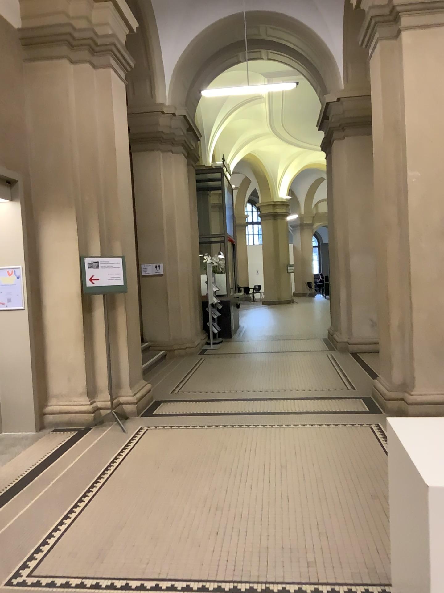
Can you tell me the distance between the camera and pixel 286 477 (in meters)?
3.74

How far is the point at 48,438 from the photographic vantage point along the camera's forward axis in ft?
16.2

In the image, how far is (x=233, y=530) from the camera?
301 centimetres

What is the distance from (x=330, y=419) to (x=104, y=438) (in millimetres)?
2243

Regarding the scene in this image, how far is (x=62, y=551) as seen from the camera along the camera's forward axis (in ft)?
9.36

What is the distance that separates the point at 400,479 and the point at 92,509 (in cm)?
243

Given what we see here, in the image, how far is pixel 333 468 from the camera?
384cm

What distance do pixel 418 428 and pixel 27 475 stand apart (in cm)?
334

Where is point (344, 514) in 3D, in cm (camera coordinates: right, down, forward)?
(77, 139, 313)

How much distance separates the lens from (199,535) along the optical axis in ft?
9.75

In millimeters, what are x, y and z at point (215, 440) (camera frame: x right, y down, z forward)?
(-73, 1350, 4594)

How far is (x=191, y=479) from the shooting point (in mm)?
3771

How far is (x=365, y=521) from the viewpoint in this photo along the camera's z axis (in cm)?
303

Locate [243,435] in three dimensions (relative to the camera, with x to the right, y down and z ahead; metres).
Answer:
(0.19, 1.33, 4.68)

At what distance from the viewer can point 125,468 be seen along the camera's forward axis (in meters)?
4.04
